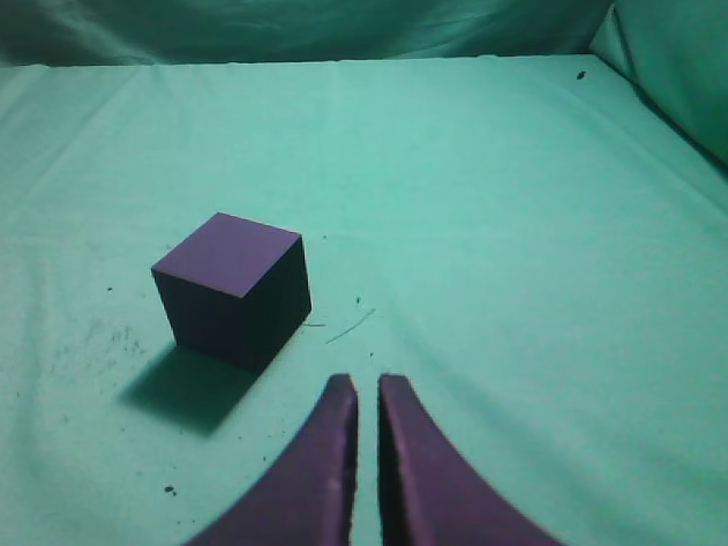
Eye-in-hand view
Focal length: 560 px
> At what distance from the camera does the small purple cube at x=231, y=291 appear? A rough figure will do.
Roughly 10 inches.
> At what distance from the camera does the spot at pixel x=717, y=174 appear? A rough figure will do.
Roughly 17 inches.
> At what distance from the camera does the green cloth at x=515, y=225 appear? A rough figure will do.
Roughly 15 inches.
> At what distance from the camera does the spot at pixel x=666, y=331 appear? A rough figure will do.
Roughly 12 inches.
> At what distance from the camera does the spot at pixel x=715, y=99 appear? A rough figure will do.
Roughly 17 inches.
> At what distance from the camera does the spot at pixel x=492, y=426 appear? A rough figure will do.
Roughly 11 inches.
